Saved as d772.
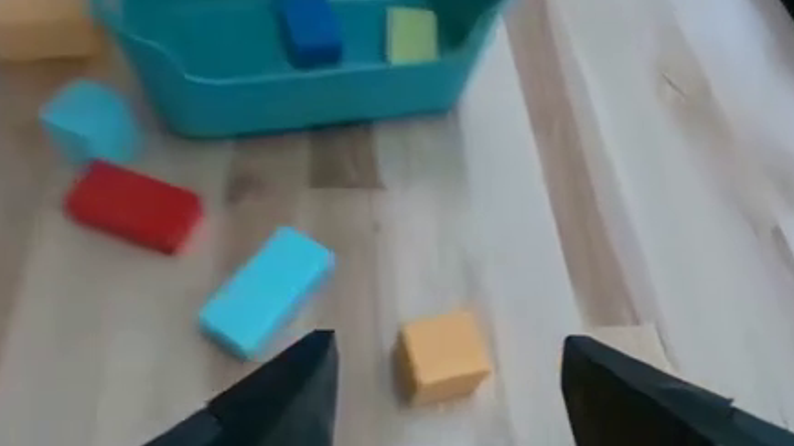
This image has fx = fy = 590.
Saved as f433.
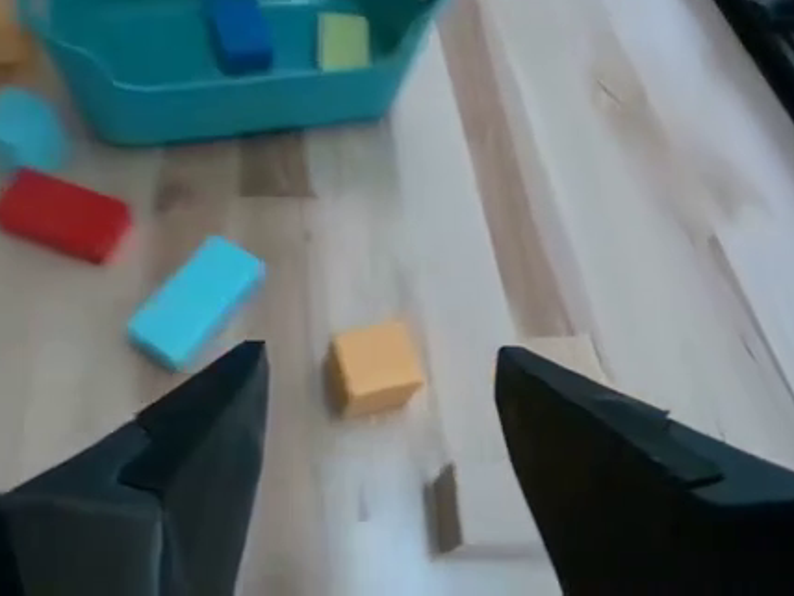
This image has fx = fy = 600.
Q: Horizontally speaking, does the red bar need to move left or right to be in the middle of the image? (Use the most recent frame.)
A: right
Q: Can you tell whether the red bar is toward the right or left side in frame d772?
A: left
